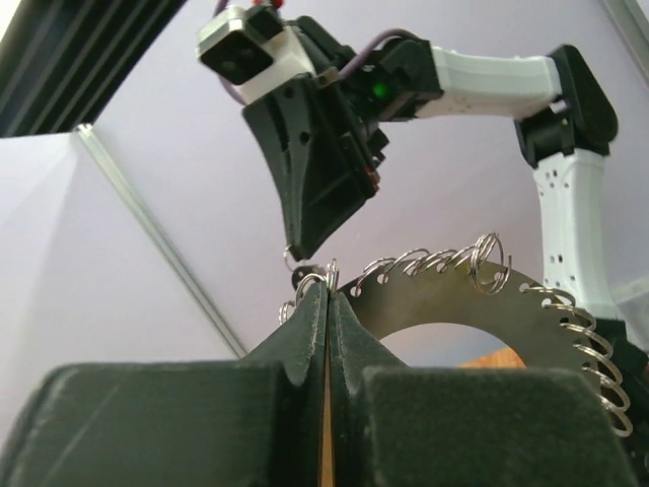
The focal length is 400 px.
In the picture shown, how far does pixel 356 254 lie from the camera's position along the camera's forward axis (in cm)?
86.6

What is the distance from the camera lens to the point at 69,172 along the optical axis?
3.008ft

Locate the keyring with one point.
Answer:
[455,304]

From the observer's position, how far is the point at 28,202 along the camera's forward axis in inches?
32.16

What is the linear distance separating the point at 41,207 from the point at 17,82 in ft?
6.828

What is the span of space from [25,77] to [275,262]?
7.615 feet

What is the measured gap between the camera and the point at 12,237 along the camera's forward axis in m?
0.763

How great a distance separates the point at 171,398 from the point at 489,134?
0.768 metres

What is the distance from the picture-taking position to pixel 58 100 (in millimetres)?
2413

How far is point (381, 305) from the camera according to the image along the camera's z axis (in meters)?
0.152

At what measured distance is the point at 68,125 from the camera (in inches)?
99.80

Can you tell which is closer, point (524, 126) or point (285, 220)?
point (285, 220)

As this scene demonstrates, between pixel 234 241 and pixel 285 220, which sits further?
pixel 234 241

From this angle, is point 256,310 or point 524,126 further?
point 256,310

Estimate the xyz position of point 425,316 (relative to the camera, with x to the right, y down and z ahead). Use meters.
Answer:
(0.037, 0.027, 0.155)

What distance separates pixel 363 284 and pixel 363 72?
0.273m

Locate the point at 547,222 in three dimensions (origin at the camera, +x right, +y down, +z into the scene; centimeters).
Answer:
(25.9, -2.9, 47.0)

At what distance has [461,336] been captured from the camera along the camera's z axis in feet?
2.734
